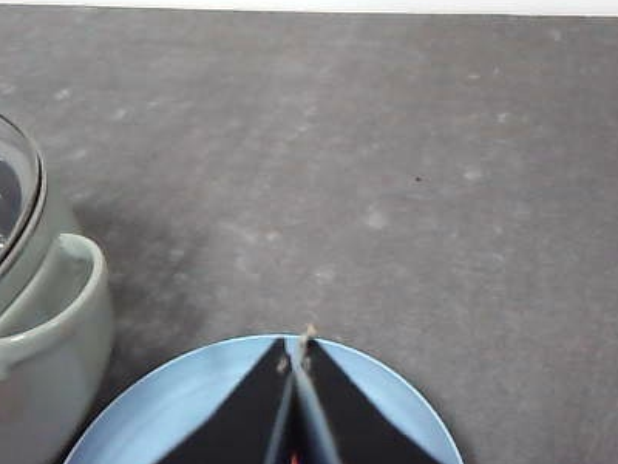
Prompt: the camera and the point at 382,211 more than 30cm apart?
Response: yes

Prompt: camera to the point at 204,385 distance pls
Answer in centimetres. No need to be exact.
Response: 40

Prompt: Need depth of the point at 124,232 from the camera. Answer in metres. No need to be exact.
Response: 0.52

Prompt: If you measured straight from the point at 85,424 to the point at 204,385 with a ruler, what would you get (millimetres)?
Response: 70

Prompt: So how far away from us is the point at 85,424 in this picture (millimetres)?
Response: 395

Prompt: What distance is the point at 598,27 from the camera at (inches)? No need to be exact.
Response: 27

